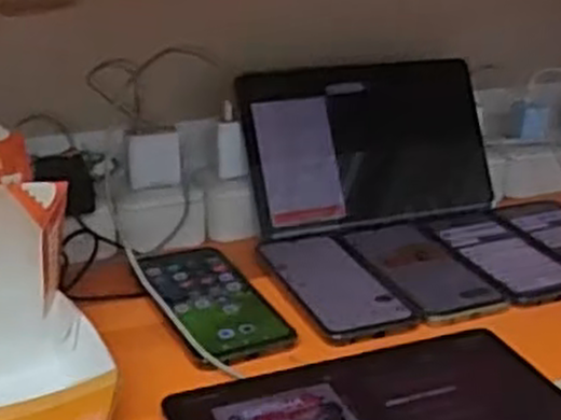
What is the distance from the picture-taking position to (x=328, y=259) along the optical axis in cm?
75.9

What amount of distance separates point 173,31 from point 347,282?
29.4 cm

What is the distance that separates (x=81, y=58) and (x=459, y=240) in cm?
38.2

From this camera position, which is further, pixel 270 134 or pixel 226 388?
pixel 270 134

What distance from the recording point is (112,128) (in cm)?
81.2

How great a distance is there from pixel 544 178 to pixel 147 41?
422 millimetres

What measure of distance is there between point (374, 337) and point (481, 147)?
31.4 cm

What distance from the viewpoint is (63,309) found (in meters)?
0.574

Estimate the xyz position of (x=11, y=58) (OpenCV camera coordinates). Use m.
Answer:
(-0.239, -0.135, 0.783)

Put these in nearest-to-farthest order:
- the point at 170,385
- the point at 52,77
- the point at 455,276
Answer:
1. the point at 170,385
2. the point at 455,276
3. the point at 52,77

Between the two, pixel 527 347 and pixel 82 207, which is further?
pixel 82 207

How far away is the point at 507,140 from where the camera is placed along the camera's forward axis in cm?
92.0

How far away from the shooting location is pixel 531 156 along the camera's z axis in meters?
0.889

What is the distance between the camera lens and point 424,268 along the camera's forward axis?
0.733 m

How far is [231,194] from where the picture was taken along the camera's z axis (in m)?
0.796

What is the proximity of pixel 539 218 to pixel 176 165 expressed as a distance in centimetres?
34.5

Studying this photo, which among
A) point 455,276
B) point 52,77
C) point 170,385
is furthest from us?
point 52,77

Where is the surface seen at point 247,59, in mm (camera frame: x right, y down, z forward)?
(-32, -148, 855)

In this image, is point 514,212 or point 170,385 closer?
point 170,385

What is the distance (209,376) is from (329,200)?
27.9 cm

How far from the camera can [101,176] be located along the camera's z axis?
32.32 inches

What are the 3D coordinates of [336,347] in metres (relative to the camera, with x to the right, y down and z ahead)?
(0.040, 0.100, 0.624)

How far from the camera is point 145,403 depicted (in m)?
0.549
